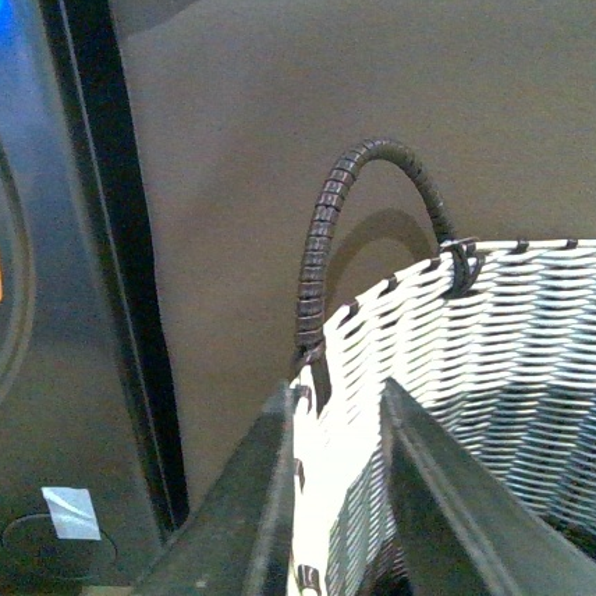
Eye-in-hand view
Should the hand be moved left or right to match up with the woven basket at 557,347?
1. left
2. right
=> 2
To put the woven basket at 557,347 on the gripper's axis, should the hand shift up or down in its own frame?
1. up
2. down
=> 2
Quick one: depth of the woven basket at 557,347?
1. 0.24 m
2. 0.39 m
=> 2
